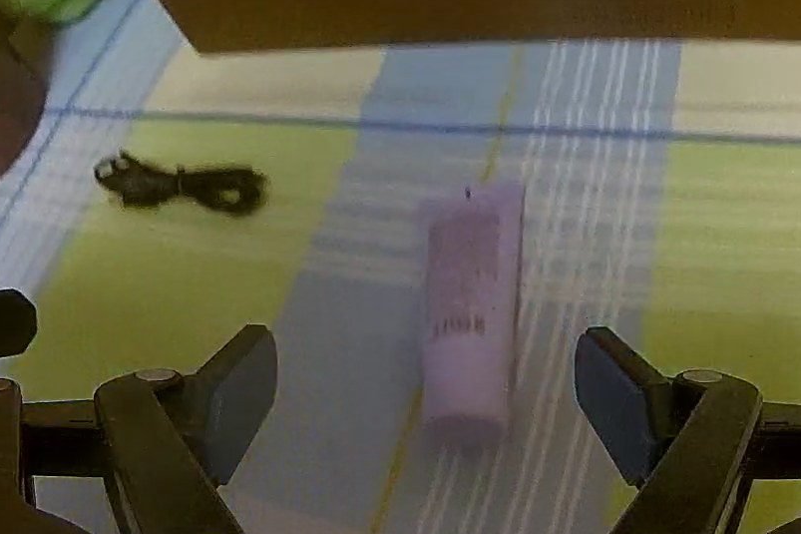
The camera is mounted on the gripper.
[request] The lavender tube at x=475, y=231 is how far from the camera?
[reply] 28.6 centimetres.
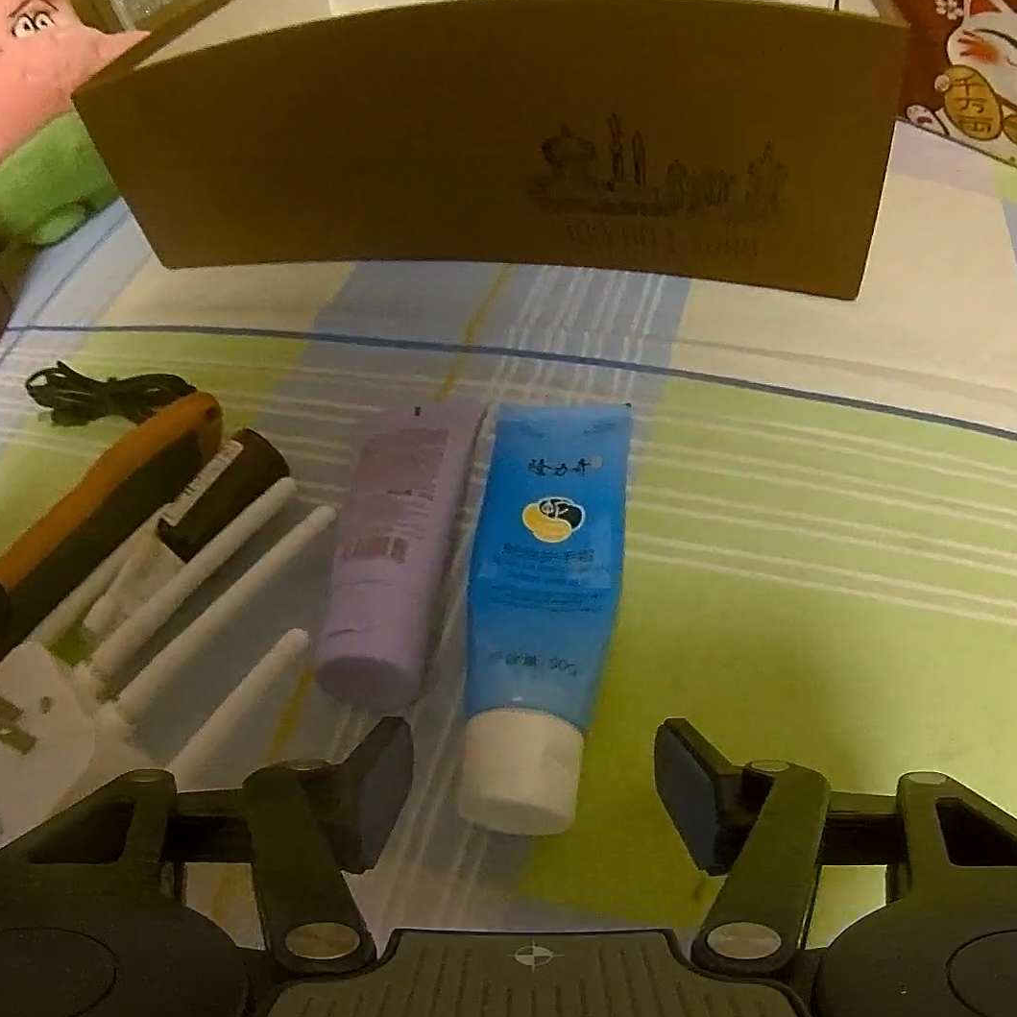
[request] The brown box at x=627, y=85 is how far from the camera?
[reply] 19.6 centimetres.
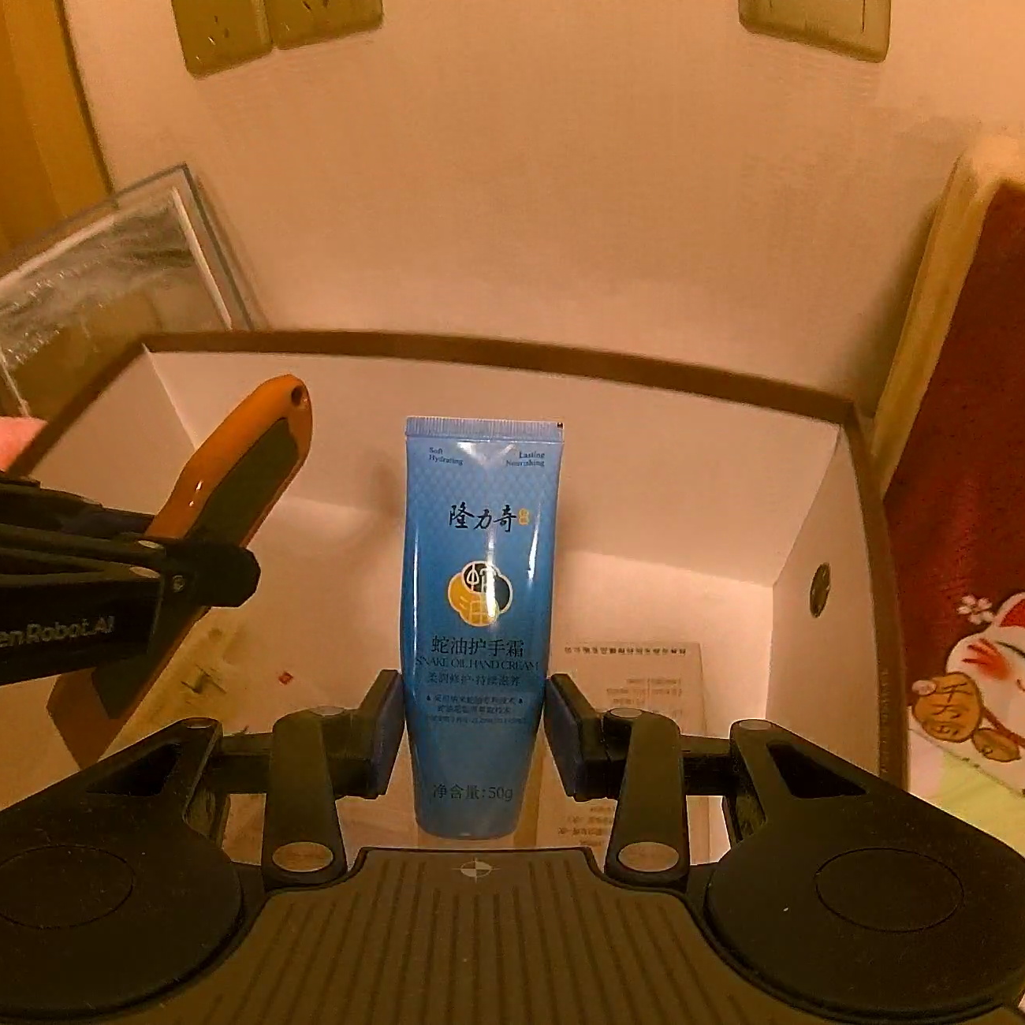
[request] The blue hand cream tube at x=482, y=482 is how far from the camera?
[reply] 14.2 centimetres.
